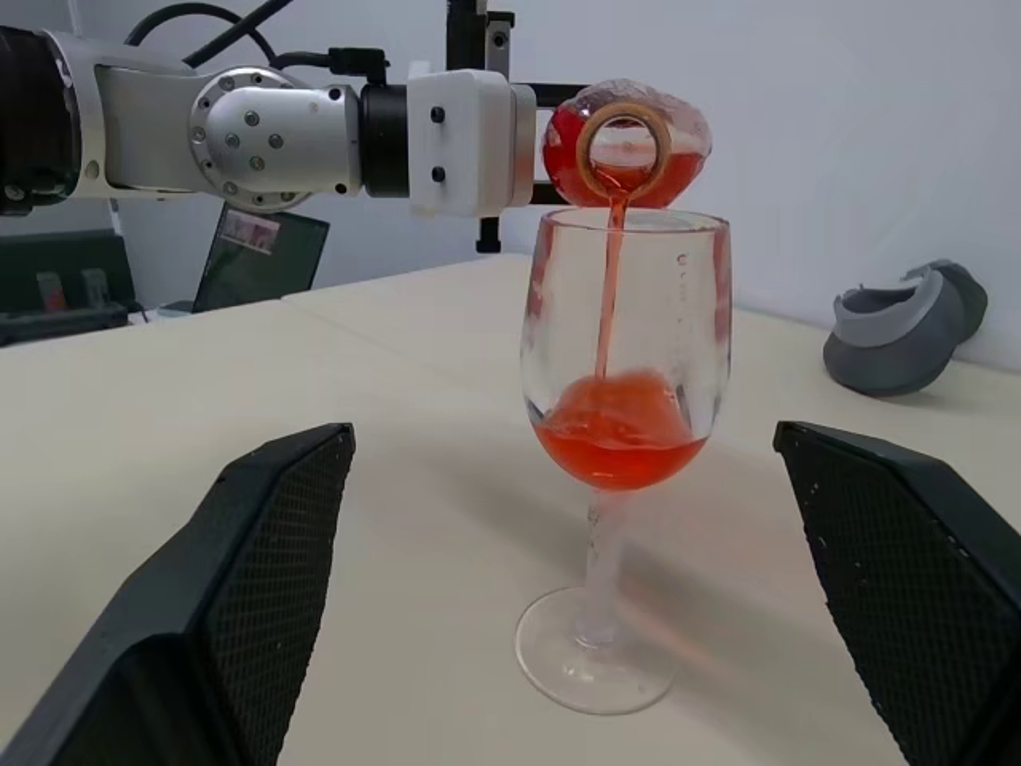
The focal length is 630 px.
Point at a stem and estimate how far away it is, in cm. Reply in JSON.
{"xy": [597, 626], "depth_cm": 25.5}
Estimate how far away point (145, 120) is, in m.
0.252
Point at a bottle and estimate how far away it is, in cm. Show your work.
Pixel: (629, 144)
Edges: (626, 80), (626, 203)
Size in pixels = 203 - 80 = 123 px
Actual size ~ 4.3 cm
Depth = focal length * actual size / size in pixels = 630 * 4.3 / 123 = 22.0 cm
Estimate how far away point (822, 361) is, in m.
0.565
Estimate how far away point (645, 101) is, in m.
0.213
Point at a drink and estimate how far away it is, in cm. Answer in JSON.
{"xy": [614, 431], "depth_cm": 19.1}
